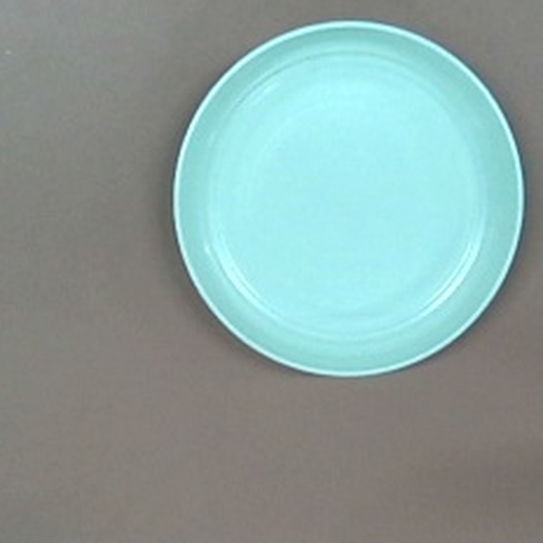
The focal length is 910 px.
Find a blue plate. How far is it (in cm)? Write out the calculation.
Pixel: (349, 174)
Opposite edges: (225, 323), (473, 75)
Size in pixels = √((473 − 225)² + (323 − 75)²) = 351 px
Real size ≈ 19.9 cm
Depth = focal length × real size / size in pixels = 910 × 19.9 / 351 = 51.6 cm
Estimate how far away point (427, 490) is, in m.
0.595
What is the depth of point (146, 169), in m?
0.535
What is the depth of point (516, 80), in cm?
52.0
